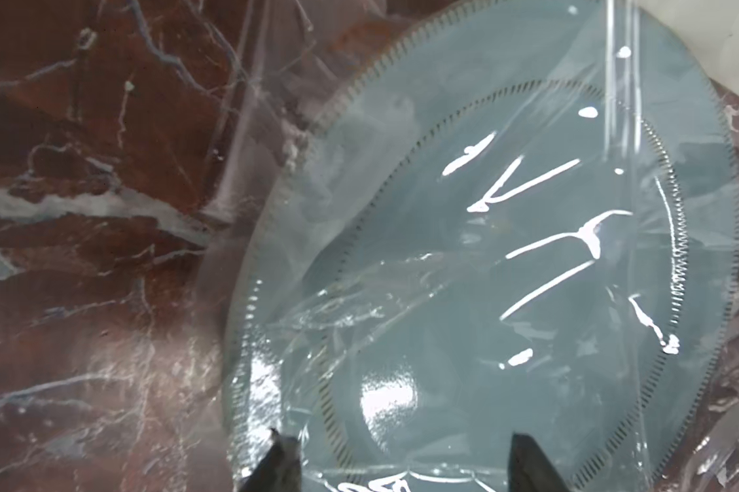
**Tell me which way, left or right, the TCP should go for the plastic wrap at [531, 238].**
right

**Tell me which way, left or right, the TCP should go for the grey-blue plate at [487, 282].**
right

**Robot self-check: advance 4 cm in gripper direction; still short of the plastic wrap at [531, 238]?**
yes

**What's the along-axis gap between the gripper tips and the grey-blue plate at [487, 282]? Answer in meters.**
0.069 m

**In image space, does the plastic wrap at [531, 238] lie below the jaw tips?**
no

